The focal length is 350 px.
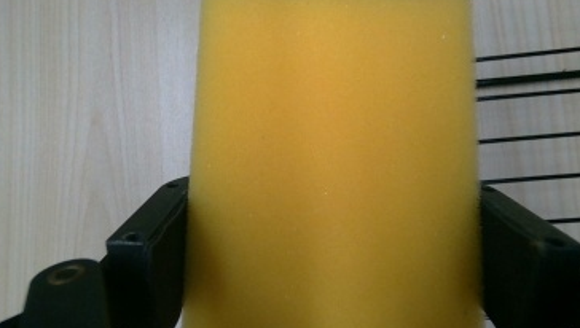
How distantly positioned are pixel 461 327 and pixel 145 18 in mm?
209

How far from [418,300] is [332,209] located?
2.4 cm

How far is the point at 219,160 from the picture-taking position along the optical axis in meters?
0.070

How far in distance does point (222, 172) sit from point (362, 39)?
0.130 ft

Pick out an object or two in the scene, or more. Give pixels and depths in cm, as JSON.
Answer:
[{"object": "sponge", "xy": [333, 169], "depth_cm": 6.8}]

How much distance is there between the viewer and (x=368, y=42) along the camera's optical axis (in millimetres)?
71

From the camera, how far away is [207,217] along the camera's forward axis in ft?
0.228

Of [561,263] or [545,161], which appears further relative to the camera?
[545,161]

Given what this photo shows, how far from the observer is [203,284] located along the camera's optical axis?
6.9cm

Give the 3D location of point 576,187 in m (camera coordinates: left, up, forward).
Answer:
(-0.143, -0.012, 0.172)

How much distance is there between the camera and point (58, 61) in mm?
197

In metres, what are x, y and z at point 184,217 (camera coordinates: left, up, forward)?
(0.022, -0.011, 0.072)

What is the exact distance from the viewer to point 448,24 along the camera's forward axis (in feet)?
0.240

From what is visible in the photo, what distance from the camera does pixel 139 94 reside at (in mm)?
192

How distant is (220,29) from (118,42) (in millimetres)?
153

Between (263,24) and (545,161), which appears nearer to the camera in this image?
(263,24)

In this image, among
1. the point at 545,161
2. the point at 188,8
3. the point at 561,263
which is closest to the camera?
the point at 561,263

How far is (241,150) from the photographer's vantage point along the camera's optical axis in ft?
0.227
